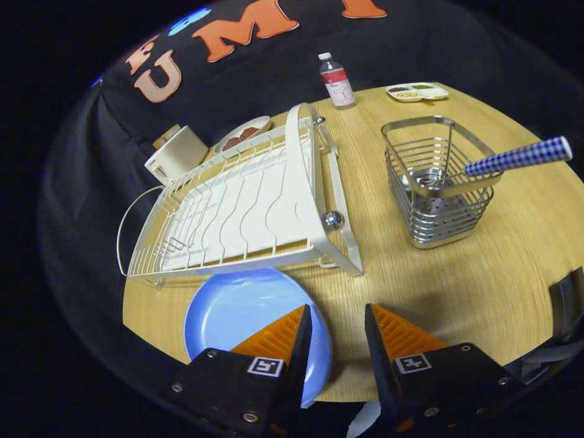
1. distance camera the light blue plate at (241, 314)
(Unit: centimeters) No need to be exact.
The light blue plate at (241, 314) is at a depth of 20 centimeters.
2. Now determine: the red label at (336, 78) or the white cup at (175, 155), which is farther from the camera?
Given the red label at (336, 78) and the white cup at (175, 155), the farther one from the lens is the white cup.
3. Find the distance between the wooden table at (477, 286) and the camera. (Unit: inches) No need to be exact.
Relative to the camera, the wooden table at (477, 286) sits at a depth of 4 inches.
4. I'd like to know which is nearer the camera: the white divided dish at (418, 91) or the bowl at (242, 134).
For the white divided dish at (418, 91) versus the bowl at (242, 134), closer to the camera is the white divided dish.
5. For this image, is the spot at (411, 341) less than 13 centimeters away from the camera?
Yes.
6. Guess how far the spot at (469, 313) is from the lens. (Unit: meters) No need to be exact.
From the lens, the spot at (469, 313) is about 0.10 meters away.
